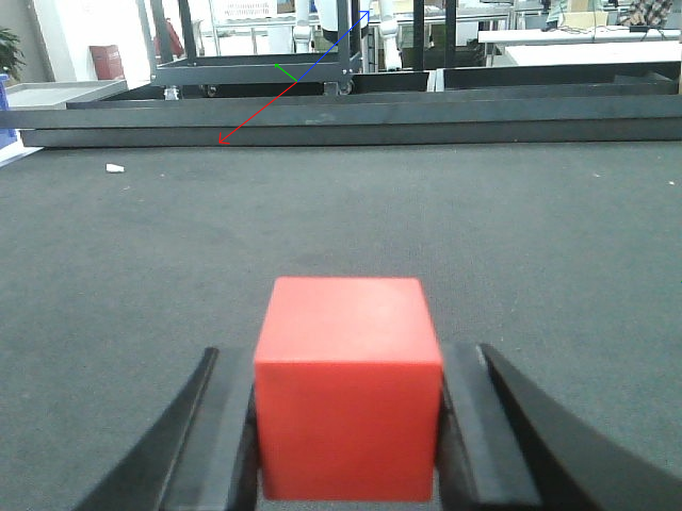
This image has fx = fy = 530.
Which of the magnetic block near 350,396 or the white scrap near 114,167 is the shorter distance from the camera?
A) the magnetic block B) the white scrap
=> A
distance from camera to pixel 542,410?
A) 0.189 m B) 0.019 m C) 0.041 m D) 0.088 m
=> D
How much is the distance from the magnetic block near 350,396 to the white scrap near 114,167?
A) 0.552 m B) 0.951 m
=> B
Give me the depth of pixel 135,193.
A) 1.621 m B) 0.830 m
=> B
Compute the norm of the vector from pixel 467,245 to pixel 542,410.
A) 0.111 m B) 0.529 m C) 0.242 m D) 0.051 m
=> B
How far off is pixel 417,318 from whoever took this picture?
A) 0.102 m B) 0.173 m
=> A
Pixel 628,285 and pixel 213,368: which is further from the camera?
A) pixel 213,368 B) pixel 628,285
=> B
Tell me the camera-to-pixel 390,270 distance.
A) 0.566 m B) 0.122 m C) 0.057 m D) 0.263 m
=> A
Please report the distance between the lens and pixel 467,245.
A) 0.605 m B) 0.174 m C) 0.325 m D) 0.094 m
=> A
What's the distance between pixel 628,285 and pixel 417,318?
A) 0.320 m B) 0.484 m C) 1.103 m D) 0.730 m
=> B
